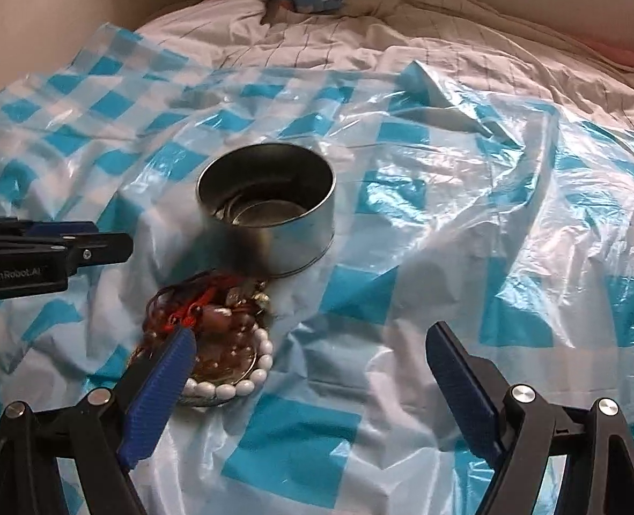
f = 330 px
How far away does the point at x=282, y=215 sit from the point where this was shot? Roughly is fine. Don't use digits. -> Twenty-five centimetres.
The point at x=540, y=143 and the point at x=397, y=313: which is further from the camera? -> The point at x=540, y=143.
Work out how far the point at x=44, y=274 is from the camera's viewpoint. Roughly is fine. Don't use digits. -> Ten centimetres.
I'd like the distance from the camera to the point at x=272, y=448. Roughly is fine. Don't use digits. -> Fourteen centimetres.
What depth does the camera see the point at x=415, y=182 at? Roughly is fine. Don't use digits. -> Twenty-seven centimetres.
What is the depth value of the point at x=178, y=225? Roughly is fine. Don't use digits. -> Twenty-five centimetres.
